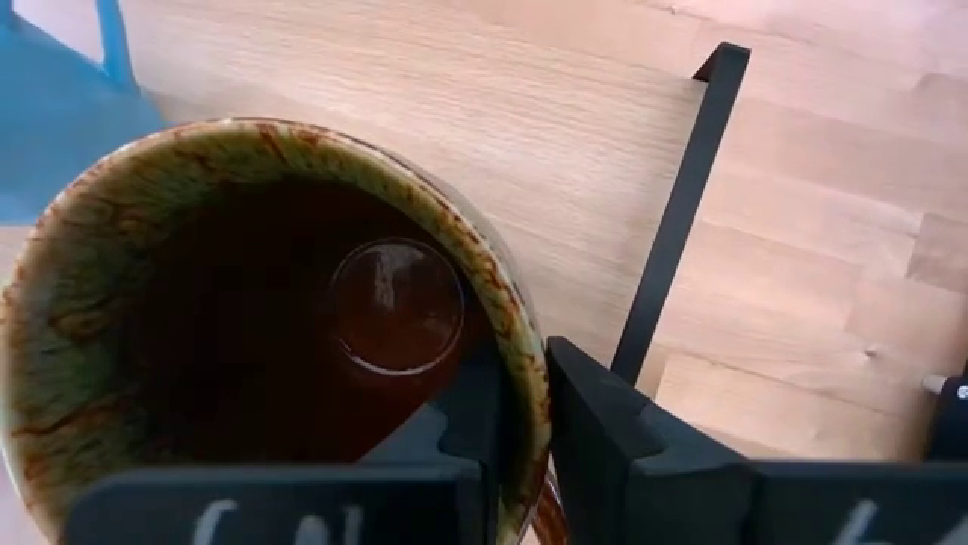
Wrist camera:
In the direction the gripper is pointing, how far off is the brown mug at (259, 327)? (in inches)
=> 1.3 in
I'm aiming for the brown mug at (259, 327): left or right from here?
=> left
